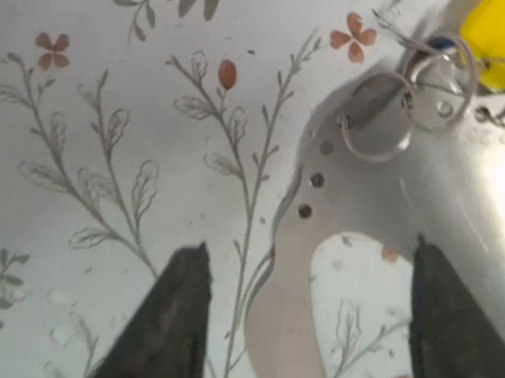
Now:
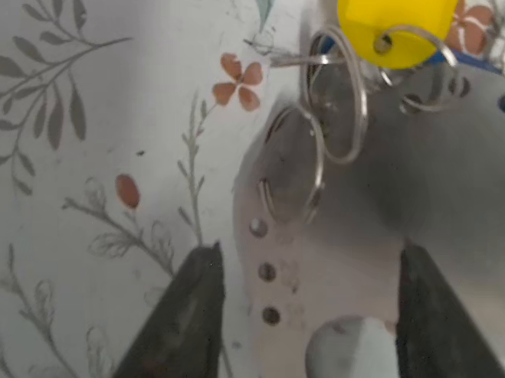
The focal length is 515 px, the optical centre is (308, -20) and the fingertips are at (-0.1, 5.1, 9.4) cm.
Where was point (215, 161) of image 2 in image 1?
[308, 84]
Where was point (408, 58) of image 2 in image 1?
[496, 83]
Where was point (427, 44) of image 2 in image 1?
out of view
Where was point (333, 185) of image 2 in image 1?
[409, 148]
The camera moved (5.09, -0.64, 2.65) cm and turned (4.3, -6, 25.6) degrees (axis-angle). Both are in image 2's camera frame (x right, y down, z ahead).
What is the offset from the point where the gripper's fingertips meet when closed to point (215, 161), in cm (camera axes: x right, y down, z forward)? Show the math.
Match in image 1: (308, 84)
Lens distortion: small
Without the rotation = (308, 84) rotated by (-4.3, 6, -25.6) degrees = (416, 102)
Shift in x = 416 − 215 = 201 px
Pixels from centre = 416 − 308 = 108 px
Depth = (focal length × move right − pixels from centre × move ahead) / shift = (515 × 5.09 − 108 × 2.65) / 201 = (2621.35 − 286.2) / 201 = 2335.15 / 201 = 11.6 cm
Right of the camera ≈ -2.1 cm
Down from the camera ≈ 3.8 cm
Offset = (right, down, depth) − fingertips = (-2.1, 3.8, 11.6) − (-0.1, 5.1, 9.4) = (-2.0, -1.3, 2.2) cm
Would the fingertips close on that exact spot? no
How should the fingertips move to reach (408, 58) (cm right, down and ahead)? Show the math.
Match in image 1: (496, 83)
Lens distortion: small
Without the rotation = (496, 83) rotated by (-4.3, 6, -25.6) degrees = (598, 19)
Shift in x = 598 − 408 = 190 px
Pixels from centre = 598 − 308 = 290 px
Depth = (focal length × move right − pixels from centre × move ahead) / shift = (515 × 5.09 − 290 × 2.65) / 190 = (2621.35 − 768.5) / 190 = 1852.85 / 190 = 9.8 cm
Right of the camera = (x − centre x) × depth / focal length = (408 − 308) × 9.8 / 515 = 1.9 cm
Down from the camera = (y − centre y) × depth / focal length = (58 − (-20)) × 9.8 / 515 = 1.5 cm
Offset = (right, down, depth) − fingertips = (1.9, 1.5, 9.8) − (-0.1, 5.1, 9.4) = (2.0, -3.6, 0.4) cm
Would the fingertips close on that exact spot? no
